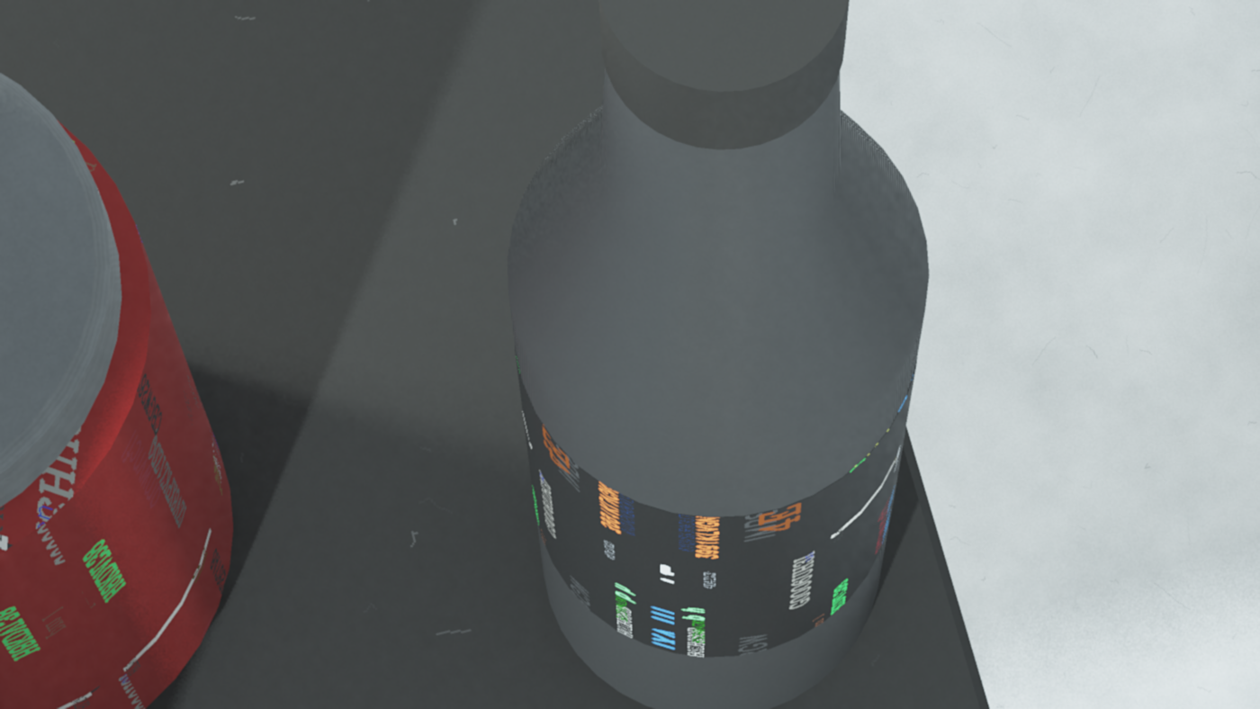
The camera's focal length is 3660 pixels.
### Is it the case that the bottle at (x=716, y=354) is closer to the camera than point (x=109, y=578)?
yes

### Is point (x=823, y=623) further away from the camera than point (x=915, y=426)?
no

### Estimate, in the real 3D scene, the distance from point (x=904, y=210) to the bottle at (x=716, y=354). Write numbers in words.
thirty-nine millimetres

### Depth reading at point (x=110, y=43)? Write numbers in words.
six hundred eighty-six millimetres

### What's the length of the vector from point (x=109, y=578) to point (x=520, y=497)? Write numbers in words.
one hundred one millimetres

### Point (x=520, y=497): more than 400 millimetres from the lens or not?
yes

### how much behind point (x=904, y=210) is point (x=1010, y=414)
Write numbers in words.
one thousand ten millimetres

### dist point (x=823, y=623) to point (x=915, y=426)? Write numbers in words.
nine hundred nineteen millimetres

